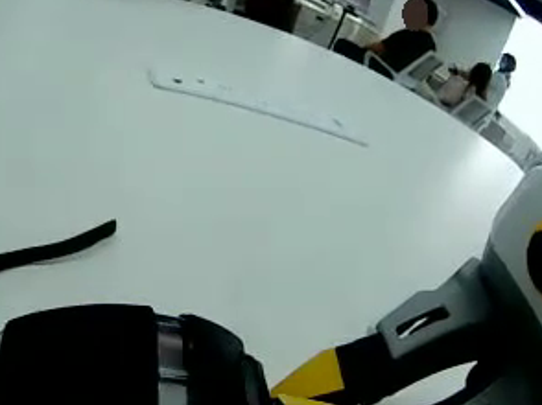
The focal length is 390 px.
Let me know the depth of the spot at pixel column 353, row 150. Roughly is fine.
approx. 0.49 m
what is distance of the spot at pixel column 222, row 227 to the camera
Roughly is fine.
approx. 0.25 m
Is it the black tape measure seen at column 100, row 381 or the spot at pixel column 391, row 203 that's closer to the camera?
the black tape measure seen at column 100, row 381
Depth to the spot at pixel column 61, row 181, please. Roughly is fine.
approx. 0.22 m
Which object lies further away from the lens, the spot at pixel column 421, row 288 or the spot at pixel column 194, row 208?
the spot at pixel column 421, row 288
how far apart the black tape measure seen at column 100, row 381 and the spot at pixel column 61, row 181
Roughly is fine.
approx. 0.19 m
Tell me the distance from the viewpoint to the spot at pixel column 32, row 54. Roughly is fine.
approx. 0.33 m
